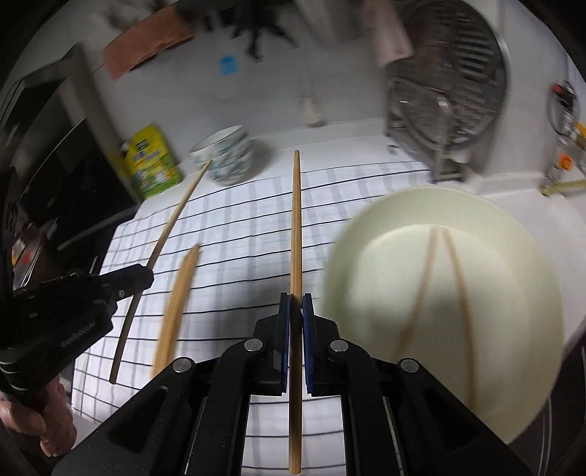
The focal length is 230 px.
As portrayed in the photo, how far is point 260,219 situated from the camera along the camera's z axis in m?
0.361

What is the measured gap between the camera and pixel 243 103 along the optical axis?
41.3 cm

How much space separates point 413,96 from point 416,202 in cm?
26.7

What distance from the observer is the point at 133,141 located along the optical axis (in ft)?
1.353

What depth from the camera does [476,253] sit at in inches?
8.82

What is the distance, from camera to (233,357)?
71 millimetres

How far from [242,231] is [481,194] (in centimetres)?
44.7

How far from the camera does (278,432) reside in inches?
6.73

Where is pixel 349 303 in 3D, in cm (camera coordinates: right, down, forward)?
(5.8, 5.7, 22.6)

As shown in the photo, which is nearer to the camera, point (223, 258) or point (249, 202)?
point (223, 258)

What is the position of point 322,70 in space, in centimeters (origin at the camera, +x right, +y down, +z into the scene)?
(6.1, -38.1, 36.6)

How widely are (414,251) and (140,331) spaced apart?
0.397 metres

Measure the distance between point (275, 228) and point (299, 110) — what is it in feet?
0.992

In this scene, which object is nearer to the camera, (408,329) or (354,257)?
(408,329)

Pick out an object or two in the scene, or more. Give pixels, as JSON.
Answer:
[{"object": "cream plate", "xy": [527, 256]}]

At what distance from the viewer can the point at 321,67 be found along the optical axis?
0.359 meters

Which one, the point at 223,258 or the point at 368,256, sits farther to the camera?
the point at 223,258

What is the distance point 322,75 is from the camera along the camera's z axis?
0.376 metres
